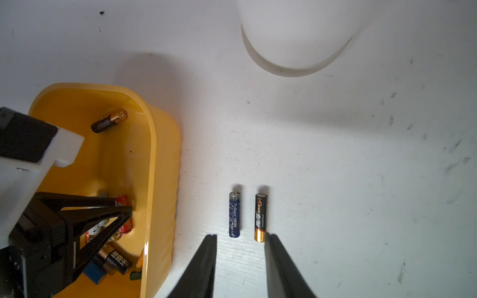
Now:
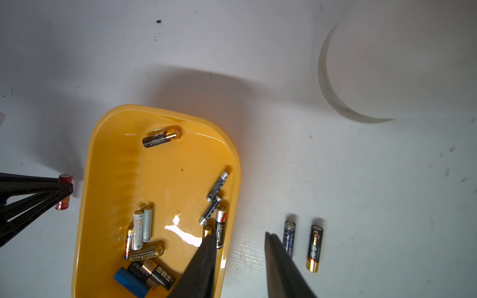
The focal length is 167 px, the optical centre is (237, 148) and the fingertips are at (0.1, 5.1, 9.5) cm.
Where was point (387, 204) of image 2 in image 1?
[332, 163]
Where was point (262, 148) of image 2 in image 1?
[203, 121]
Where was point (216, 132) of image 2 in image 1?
[135, 100]
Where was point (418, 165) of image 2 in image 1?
[360, 116]
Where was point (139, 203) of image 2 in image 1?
[95, 190]
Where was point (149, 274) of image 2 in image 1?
[105, 259]
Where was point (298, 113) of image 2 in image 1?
[233, 80]
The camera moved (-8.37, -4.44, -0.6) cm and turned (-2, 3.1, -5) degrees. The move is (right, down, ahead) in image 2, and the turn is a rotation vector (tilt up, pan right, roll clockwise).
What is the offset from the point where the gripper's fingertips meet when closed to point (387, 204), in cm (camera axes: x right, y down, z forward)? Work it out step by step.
In image 1: (332, 163)
Lens distortion: small
Without the rotation = (332, 163) rotated by (2, -3.1, 5) degrees = (319, 164)
Disparity in x = 319 - 387 = -68 px
Pixels from centre = 319 - 237 = 82 px
Depth = (focal length · move right - pixels from centre · move ahead) / disparity = (167 · (-8.37) - 82 · (-0.6)) / (-68) = (-1397.79 - (-49.2)) / (-68) = -1348.59 / (-68) = 19.8 cm
Right of the camera ≈ 17.7 cm
Down from the camera ≈ 6.3 cm
Offset = (right, down, depth) - fingertips = (17.7, 6.3, 19.8) - (0.1, 5.1, 9.5) = (17.6, 1.2, 10.3) cm
Between the fingers? no
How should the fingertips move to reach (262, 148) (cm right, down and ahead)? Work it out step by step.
In image 1: (203, 121)
Lens distortion: small
Without the rotation = (203, 121) rotated by (2, -3.1, 5) degrees = (196, 111)
Disparity in x = 196 - 262 = -66 px
Pixels from centre = 196 - 237 = -41 px
Depth = (focal length · move right - pixels from centre · move ahead) / disparity = (167 · (-8.37) - (-41) · (-0.6)) / (-66) = (-1397.79 - 24.6) / (-66) = -1422.39 / (-66) = 21.6 cm
Right of the camera = (x - centre x) · depth / focal length = (262 - 237) · 21.6 / 167 = 3.2 cm
Down from the camera = (y - centre y) · depth / focal length = (148 - 148) · 21.6 / 167 = 0.0 cm
Offset = (right, down, depth) - fingertips = (3.2, 0.0, 21.6) - (0.1, 5.1, 9.5) = (3.1, -5.1, 12.1) cm
Between the fingers? no
